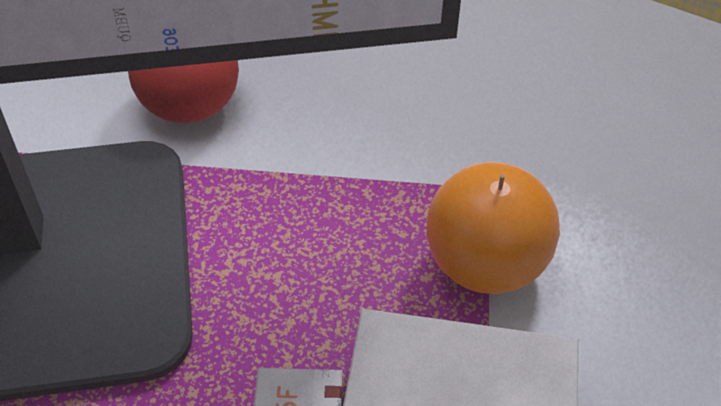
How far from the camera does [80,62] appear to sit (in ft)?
1.43

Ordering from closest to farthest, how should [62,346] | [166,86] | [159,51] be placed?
[159,51]
[62,346]
[166,86]

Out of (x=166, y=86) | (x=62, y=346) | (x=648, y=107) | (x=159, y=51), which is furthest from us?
(x=648, y=107)

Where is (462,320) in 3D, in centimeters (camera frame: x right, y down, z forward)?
(5.7, 6.6, 53.5)

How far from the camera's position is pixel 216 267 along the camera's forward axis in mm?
556

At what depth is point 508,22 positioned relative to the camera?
69.7cm

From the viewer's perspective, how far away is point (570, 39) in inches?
26.99

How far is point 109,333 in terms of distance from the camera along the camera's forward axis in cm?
51.5

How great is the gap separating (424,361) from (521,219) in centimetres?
9.2

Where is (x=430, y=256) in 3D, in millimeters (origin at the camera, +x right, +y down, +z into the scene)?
(41, 32, 562)

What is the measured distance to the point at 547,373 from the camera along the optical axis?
0.47 metres

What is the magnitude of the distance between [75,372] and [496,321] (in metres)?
0.23

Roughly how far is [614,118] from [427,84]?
127mm

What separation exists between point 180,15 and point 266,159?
194 millimetres

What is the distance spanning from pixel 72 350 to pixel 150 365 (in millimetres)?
44

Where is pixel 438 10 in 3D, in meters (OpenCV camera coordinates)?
(0.037, -0.090, 0.447)

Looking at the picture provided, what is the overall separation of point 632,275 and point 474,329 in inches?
5.03

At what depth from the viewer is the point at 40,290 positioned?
1.746 feet

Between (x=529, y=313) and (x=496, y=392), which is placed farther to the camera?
(x=529, y=313)

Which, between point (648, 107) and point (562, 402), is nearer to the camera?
point (562, 402)

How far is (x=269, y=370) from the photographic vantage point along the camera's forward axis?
1.537 ft

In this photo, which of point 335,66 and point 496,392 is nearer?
point 496,392

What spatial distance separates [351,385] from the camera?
46.0 centimetres
